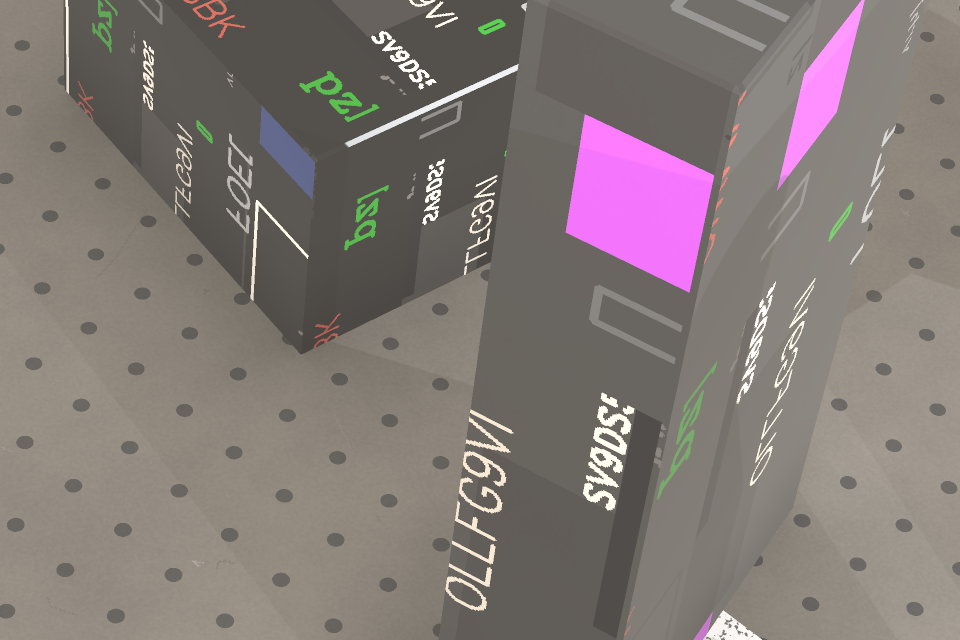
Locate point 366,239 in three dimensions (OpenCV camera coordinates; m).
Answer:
(-0.024, -0.017, 0.654)

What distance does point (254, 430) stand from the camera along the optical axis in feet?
2.143

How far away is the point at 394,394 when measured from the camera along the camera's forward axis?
0.663 metres

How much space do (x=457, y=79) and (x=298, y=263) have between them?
0.168ft

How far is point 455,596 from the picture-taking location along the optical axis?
573mm

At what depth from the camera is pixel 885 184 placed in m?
0.720

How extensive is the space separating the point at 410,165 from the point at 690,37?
0.629ft

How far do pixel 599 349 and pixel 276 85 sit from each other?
153 mm

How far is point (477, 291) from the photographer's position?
68.6 cm

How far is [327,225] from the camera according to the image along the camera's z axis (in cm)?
64.1

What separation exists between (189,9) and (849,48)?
19.0cm

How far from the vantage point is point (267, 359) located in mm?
667

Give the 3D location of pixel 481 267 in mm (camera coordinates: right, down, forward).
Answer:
(0, -12, 690)

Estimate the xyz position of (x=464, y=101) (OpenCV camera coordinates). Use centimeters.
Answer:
(-0.3, -4.5, 64.2)

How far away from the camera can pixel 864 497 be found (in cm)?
65.6

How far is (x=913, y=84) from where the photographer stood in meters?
0.744

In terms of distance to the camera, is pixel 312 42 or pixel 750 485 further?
pixel 312 42

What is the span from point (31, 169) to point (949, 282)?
209 millimetres

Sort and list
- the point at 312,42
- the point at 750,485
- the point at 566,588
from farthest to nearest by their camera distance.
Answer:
the point at 312,42 > the point at 750,485 > the point at 566,588

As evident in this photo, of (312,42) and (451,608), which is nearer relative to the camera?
(451,608)

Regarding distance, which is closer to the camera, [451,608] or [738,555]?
[451,608]

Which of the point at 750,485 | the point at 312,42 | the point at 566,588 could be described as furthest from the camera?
the point at 312,42

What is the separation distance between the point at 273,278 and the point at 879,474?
13.6 centimetres
